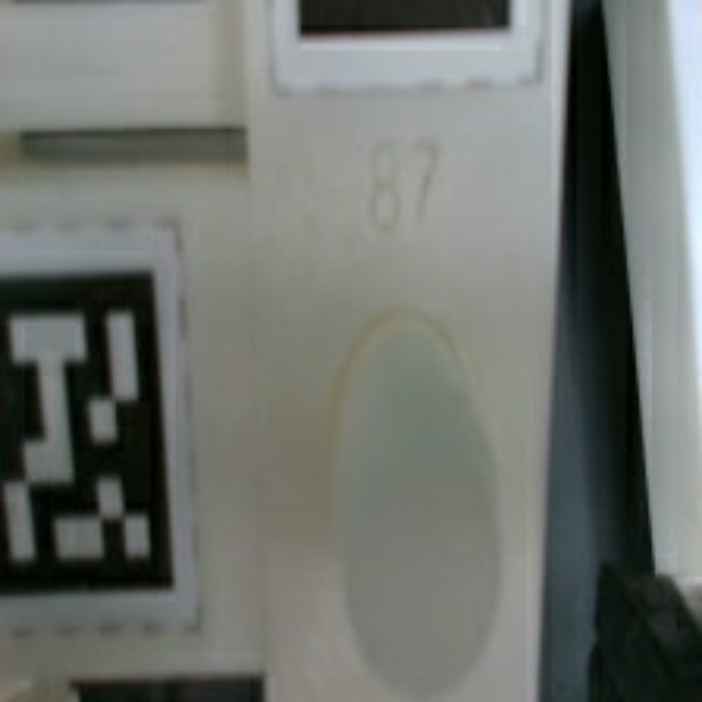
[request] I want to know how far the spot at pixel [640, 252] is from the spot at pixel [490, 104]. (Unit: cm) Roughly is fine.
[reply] 12cm
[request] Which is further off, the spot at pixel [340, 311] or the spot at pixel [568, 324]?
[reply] the spot at pixel [568, 324]
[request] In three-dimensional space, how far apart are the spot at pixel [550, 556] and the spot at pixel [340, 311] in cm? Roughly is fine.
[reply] 14cm
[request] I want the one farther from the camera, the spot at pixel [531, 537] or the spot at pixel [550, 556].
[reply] the spot at pixel [550, 556]
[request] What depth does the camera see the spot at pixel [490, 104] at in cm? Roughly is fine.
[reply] 5cm
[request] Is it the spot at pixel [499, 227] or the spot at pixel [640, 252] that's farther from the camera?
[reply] the spot at pixel [640, 252]
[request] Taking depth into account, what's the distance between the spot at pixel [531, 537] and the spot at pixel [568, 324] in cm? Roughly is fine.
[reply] 11cm
